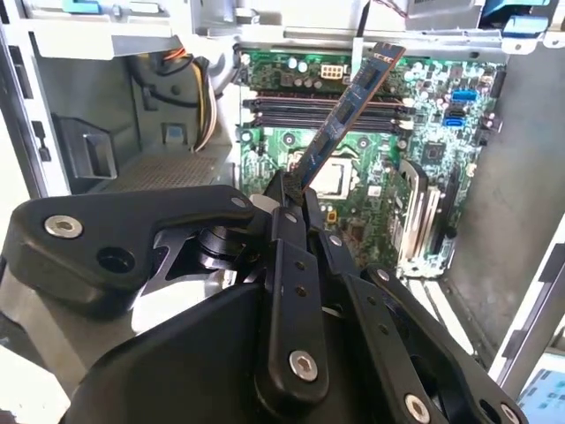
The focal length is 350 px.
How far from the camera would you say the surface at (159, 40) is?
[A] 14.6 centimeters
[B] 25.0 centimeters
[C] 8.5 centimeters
B
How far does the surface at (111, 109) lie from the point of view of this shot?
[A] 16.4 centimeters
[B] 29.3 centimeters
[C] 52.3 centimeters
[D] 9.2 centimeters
B
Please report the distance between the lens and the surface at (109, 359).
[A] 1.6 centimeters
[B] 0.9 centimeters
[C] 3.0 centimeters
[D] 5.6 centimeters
D
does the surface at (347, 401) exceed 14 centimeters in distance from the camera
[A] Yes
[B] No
B
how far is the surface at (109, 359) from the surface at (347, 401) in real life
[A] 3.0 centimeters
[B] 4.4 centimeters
B
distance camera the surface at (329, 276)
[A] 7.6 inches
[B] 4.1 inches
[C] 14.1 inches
B
